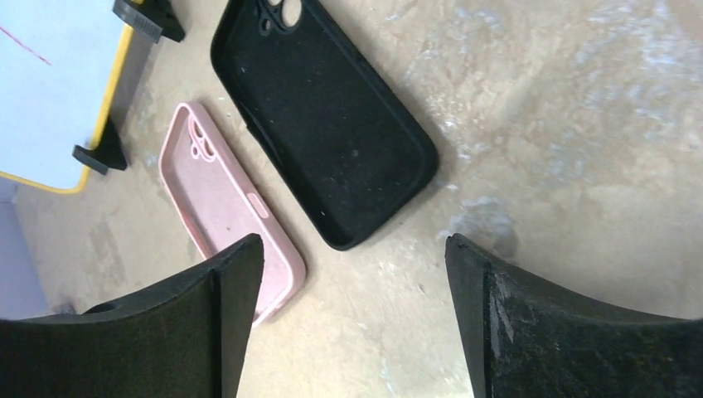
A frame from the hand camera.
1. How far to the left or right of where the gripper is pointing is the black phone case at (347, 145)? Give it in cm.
With respect to the gripper tips, the lateral displacement of the black phone case at (347, 145) is 0.3cm to the left.
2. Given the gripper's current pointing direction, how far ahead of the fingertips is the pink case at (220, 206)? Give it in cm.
Depth-wise, along the approach, the pink case at (220, 206) lies in front of the fingers by 7.3cm.
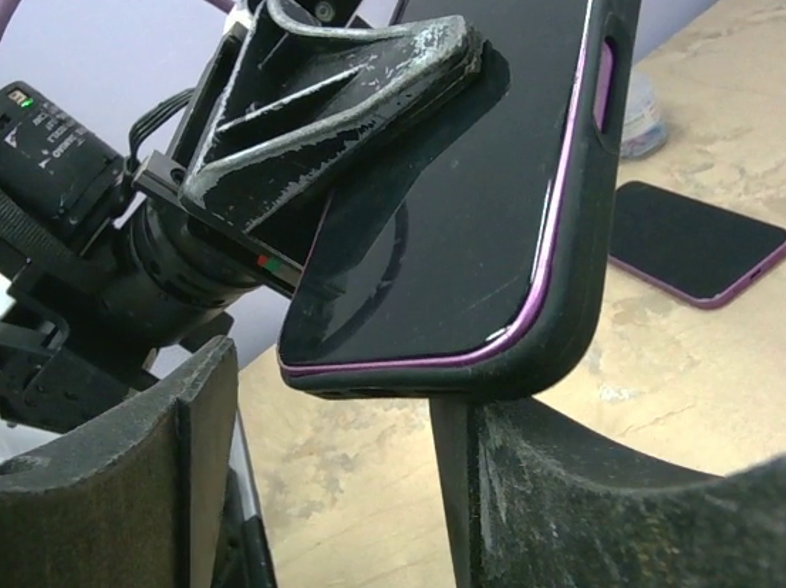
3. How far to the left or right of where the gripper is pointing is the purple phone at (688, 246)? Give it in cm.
With respect to the gripper tips, the lateral displacement of the purple phone at (688, 246) is 23.3cm to the right.
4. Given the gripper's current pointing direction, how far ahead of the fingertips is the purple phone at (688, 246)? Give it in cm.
Depth-wise, along the approach, the purple phone at (688, 246) lies in front of the fingers by 19.2cm.
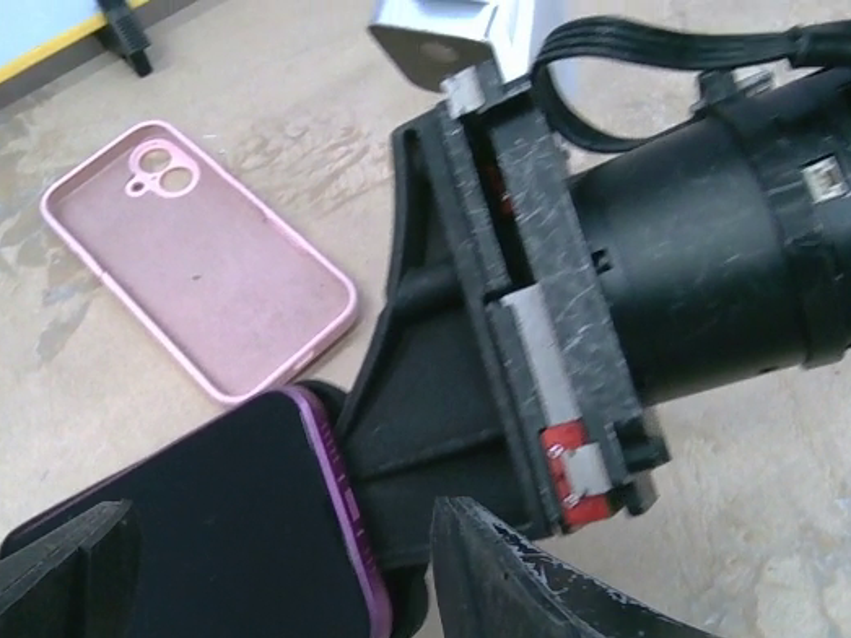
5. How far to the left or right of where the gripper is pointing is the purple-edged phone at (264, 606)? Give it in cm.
With respect to the gripper tips, the lateral displacement of the purple-edged phone at (264, 606) is 0.7cm to the left.
